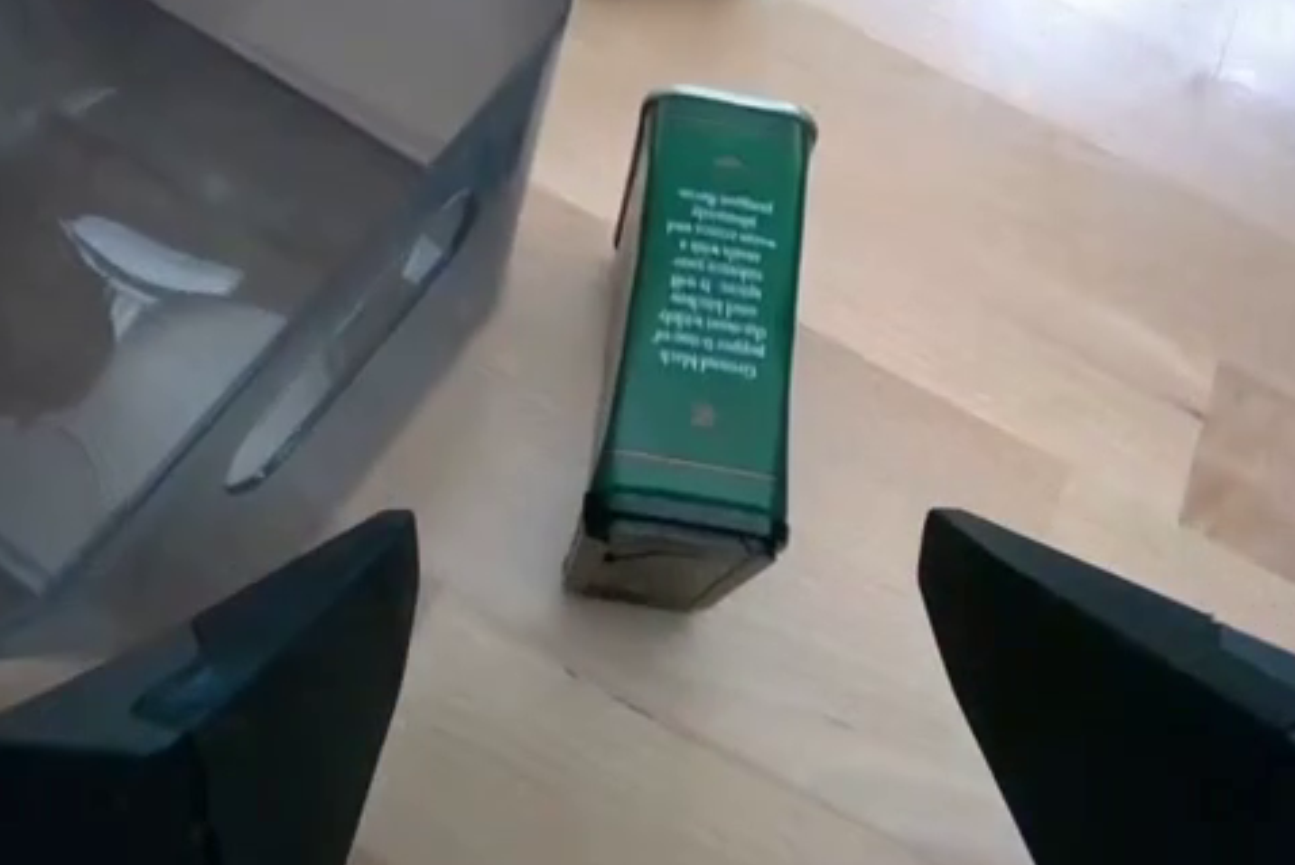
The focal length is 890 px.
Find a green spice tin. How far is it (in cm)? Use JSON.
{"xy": [697, 345], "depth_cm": 13.8}
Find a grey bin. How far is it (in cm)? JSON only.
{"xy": [280, 261], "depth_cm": 20.4}
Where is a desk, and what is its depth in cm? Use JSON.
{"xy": [1041, 207], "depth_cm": 23.1}
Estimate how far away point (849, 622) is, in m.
0.185
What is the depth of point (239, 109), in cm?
21.8
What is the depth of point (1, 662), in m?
0.165
